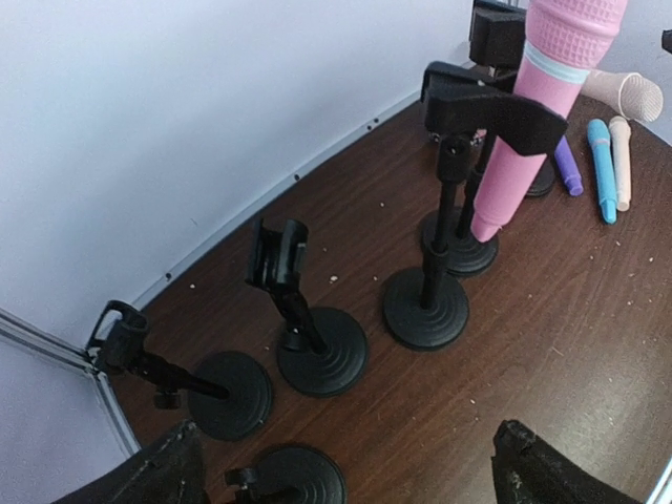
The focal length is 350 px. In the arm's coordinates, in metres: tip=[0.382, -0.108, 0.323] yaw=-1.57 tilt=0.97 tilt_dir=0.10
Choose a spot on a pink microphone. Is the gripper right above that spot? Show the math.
Pink microphone: at (513, 181)
Where the gripper would land: (385, 451)
Offset right in the picture: about 0.098 m
Offset up in the picture: about 0.149 m
Picture right, in the arm's axes = (cos(yaw), sin(yaw)) = (cos(-1.57), sin(-1.57)) = (0.001, -1.000)
Picture up, in the arm's axes = (-sin(yaw), cos(yaw)) = (1.000, 0.001)
Move = offset right * picture right + offset up * picture up = 0.098 * (0.001, -1.000) + 0.149 * (1.000, 0.001) = (0.149, -0.098) m
New position = tip + move = (0.382, -0.108) + (0.149, -0.098) = (0.531, -0.206) m
Distance to move = sqrt(0.149^2 + (-0.098)^2) = 0.178 m
Lined up (within 0.02 m)? 0.178 >= 0.02, so no
